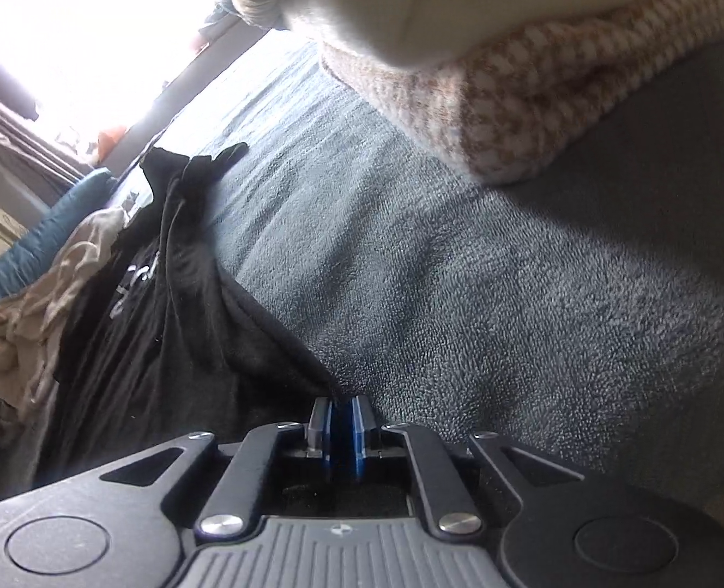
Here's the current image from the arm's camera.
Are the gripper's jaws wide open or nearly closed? The gripper's jaws are nearly closed.
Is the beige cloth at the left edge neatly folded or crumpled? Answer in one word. Crumpled
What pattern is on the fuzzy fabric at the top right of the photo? Tan and white checks
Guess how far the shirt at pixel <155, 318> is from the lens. 30.8 cm
